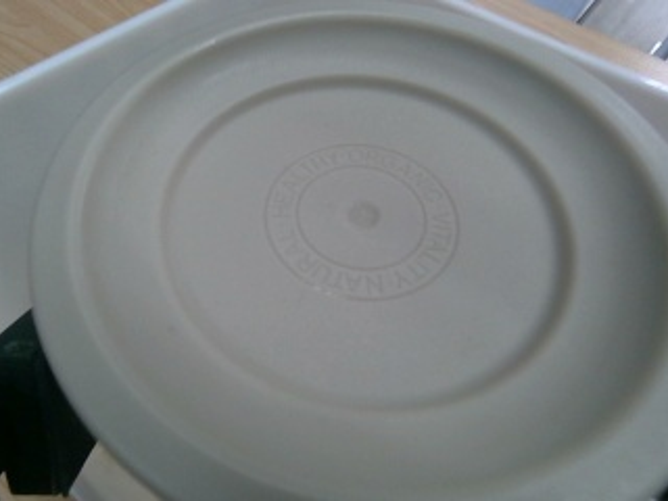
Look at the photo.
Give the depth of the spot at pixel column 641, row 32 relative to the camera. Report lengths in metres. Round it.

1.64m

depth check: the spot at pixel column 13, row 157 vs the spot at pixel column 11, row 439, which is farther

the spot at pixel column 13, row 157

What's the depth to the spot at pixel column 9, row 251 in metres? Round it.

0.10m

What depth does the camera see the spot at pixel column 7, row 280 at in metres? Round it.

0.10m

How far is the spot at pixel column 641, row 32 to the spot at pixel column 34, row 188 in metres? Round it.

2.04m

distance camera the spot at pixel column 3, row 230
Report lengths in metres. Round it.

0.10m

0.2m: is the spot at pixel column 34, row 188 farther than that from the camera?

no

